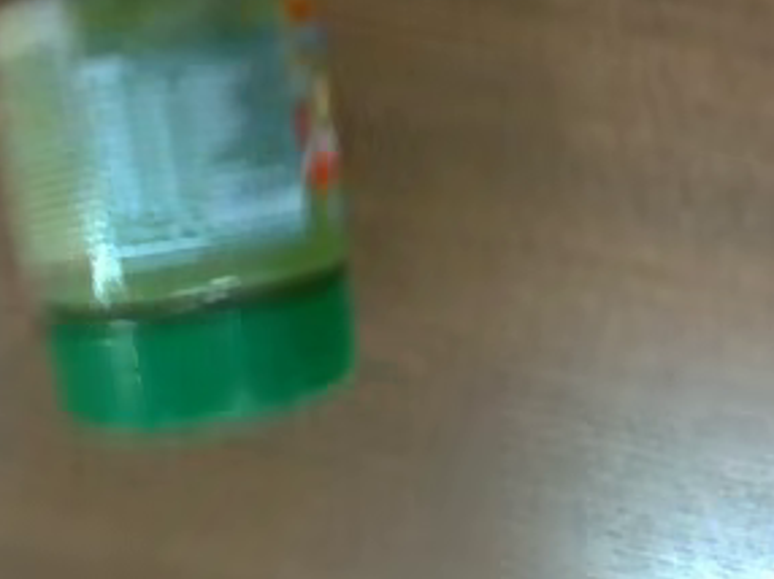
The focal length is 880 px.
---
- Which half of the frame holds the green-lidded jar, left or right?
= left
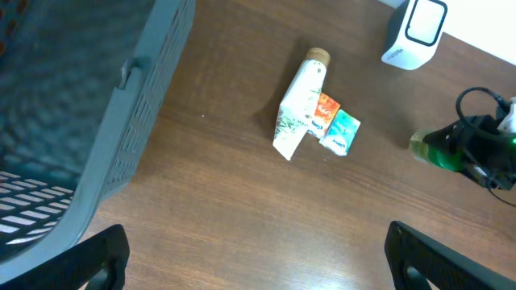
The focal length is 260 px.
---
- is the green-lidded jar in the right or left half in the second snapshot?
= right
